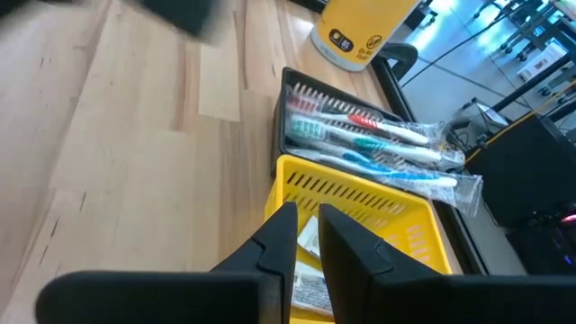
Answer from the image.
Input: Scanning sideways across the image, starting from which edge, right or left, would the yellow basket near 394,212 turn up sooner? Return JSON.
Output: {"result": "right"}
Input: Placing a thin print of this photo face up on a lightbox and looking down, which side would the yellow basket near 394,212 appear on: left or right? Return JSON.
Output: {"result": "right"}
